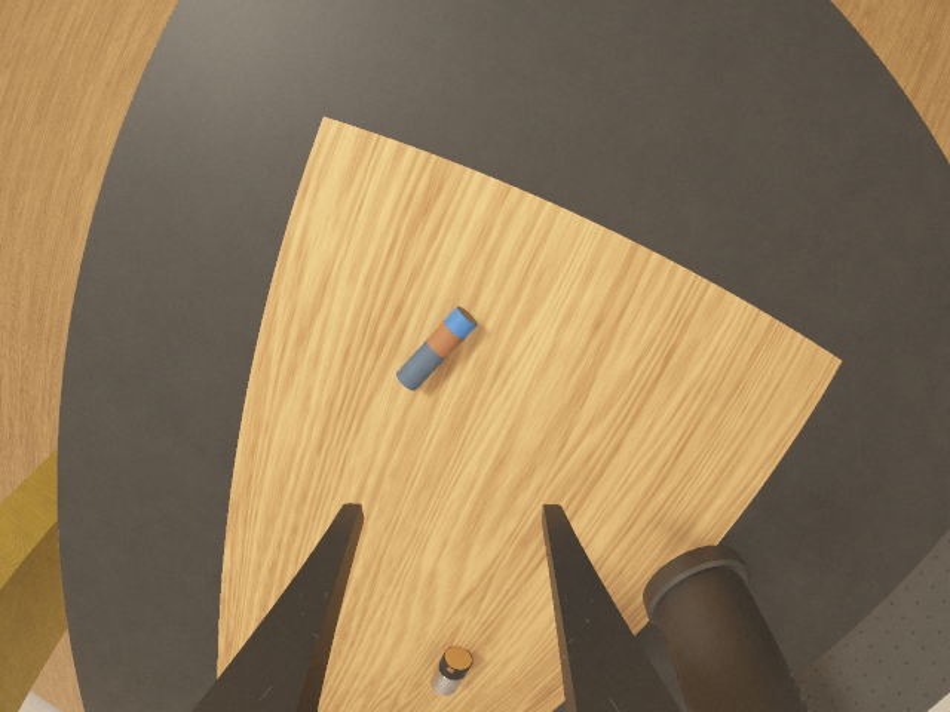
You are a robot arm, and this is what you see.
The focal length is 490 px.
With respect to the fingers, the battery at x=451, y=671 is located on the left.
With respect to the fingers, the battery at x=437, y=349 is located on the left.
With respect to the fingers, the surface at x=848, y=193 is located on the right.
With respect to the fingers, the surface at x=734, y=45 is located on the right.
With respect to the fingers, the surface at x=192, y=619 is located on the left.
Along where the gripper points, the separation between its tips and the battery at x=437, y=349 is 10.3cm.
